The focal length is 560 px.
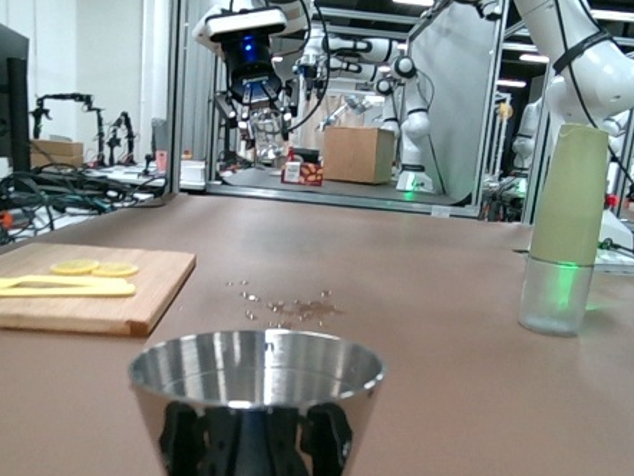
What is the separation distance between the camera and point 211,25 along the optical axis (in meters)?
0.798

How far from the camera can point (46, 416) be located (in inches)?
13.76

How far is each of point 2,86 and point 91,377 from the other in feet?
3.843

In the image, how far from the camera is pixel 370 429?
375mm

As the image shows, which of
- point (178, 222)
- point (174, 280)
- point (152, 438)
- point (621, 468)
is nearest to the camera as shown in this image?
point (152, 438)

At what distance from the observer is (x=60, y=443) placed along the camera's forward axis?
1.053ft

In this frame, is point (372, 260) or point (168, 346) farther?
point (372, 260)

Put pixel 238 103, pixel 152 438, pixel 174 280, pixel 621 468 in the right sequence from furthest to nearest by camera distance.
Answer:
pixel 238 103 > pixel 174 280 > pixel 621 468 > pixel 152 438

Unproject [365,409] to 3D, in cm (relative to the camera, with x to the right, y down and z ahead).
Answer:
(0.8, 3.0, 9.4)

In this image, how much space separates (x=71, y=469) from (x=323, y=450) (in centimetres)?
26.9

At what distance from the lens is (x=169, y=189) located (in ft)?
6.012

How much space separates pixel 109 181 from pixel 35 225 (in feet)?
1.999

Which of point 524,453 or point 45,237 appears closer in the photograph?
point 524,453

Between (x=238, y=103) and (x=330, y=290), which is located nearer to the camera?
(x=330, y=290)

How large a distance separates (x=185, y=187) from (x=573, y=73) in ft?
5.949

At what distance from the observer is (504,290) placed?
84.3 centimetres

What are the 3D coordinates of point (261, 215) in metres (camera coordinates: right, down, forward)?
(-0.149, -0.058, 1.495)

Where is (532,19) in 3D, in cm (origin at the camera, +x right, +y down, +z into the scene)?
(34.6, -35.0, 91.4)

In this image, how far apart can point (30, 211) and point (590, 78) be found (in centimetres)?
100.6

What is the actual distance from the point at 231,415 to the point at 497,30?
263.3 centimetres

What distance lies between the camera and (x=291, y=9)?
848 millimetres

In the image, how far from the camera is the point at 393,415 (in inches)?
15.75

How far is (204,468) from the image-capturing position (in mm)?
84
